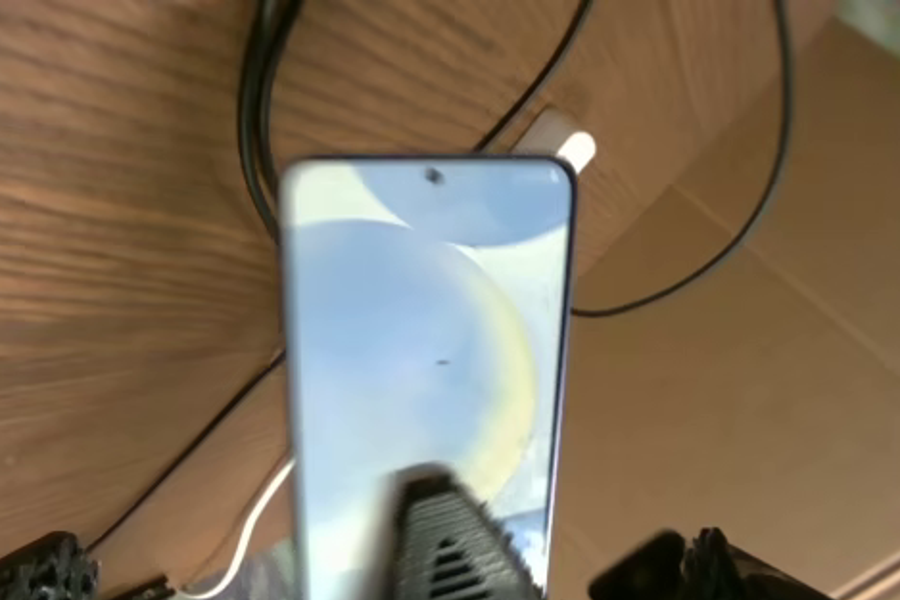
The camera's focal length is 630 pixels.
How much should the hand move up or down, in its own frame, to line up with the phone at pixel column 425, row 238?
2.9 cm up
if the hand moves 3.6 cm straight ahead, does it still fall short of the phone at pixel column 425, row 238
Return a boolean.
true
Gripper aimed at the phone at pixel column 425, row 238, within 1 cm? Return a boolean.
false
